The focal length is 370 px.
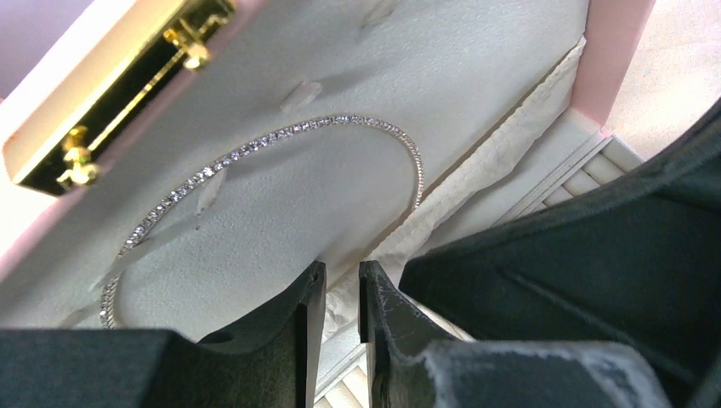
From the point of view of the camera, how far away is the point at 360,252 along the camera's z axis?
0.161m

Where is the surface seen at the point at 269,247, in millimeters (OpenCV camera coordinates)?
(-31, 13, 117)

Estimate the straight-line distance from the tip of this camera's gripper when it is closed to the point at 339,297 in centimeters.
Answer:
3.4

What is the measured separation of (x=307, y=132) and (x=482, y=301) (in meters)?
0.075

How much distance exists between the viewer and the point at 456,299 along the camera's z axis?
0.120m

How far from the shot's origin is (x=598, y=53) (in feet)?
0.472

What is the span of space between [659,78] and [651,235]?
0.764ft

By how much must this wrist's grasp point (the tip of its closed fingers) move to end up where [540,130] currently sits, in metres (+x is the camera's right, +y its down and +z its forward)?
(0.090, -0.061, 0.022)

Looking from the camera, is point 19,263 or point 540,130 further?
point 540,130

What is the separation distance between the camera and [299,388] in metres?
0.085

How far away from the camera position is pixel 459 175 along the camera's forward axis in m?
0.154

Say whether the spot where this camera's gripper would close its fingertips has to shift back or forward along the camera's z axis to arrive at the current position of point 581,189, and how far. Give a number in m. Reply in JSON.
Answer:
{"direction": "forward", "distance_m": 0.036}

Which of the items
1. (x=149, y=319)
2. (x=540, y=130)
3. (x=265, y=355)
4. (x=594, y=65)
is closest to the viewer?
(x=265, y=355)

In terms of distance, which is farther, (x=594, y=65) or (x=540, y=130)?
(x=540, y=130)

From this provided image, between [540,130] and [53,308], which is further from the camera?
[540,130]

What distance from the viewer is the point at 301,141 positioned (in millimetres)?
92

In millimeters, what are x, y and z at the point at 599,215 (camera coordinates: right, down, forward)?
(59, 2, 92)

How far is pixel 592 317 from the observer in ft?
0.311

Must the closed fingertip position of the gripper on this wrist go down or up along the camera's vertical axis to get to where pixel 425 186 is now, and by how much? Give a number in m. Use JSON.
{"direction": "up", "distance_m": 0.034}

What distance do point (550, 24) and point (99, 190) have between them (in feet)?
0.448

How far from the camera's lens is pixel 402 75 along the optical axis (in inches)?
3.82

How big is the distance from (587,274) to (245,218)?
3.62 inches

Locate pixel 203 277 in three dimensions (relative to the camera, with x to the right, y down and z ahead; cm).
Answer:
(-4.8, 2.1, 10.8)

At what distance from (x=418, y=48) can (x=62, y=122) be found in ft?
0.252

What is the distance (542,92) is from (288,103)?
0.378 ft

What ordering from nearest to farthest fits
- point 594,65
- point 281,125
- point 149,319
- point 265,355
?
point 265,355 → point 281,125 → point 149,319 → point 594,65

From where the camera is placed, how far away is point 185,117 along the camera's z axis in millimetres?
65
